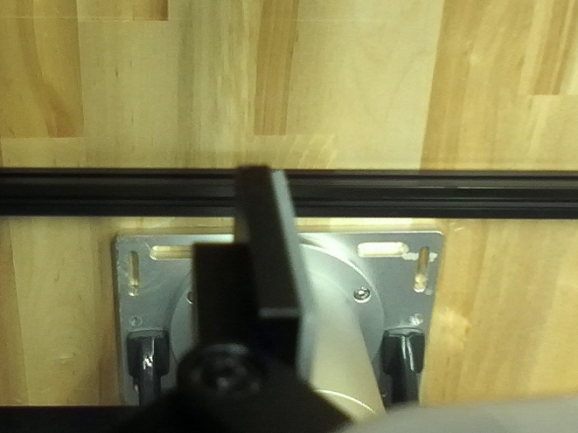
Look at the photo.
What is the depth value of the surface at (458, 145) in cm? Round it. about 52 cm
The surface at (217, 343) or the surface at (141, 24): which one is farther away from the camera? the surface at (141, 24)
How far does the surface at (571, 55) lie from the point of view of this shot in cm? Round it. about 50 cm
Who is nearer to the camera, the surface at (556, 282) or the surface at (122, 186)? the surface at (122, 186)
Estimate the distance that separates the surface at (571, 55) and the surface at (458, 145). I need it in cm. Round it. about 7 cm
Depth reading at the surface at (501, 204) in cm? Round it. about 53 cm
Distance between the surface at (556, 282) and the surface at (217, 343) please
I need it in cm. Round it. about 50 cm
